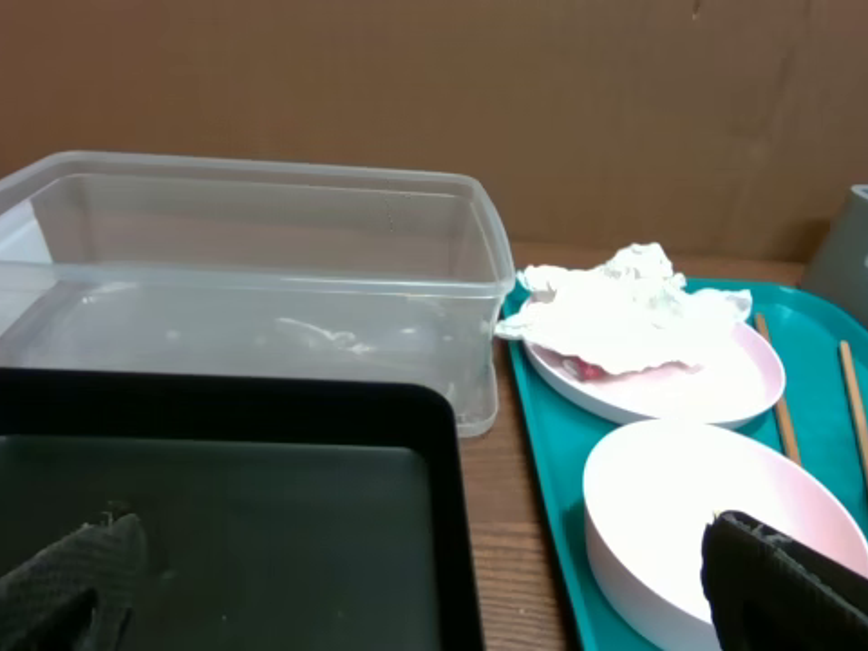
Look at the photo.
How far from the tips of my gripper is the black tray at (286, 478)? In m, please.
Answer: 0.241 m
